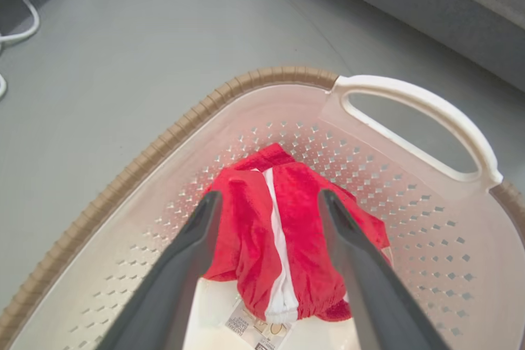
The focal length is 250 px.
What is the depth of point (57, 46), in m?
0.360
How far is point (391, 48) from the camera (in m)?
0.365
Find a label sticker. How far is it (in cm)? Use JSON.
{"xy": [265, 335], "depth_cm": 25.0}
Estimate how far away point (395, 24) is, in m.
0.375
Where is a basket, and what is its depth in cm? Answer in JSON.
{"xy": [475, 268], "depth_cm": 16.8}
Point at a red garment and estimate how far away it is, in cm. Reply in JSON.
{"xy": [297, 278], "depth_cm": 17.6}
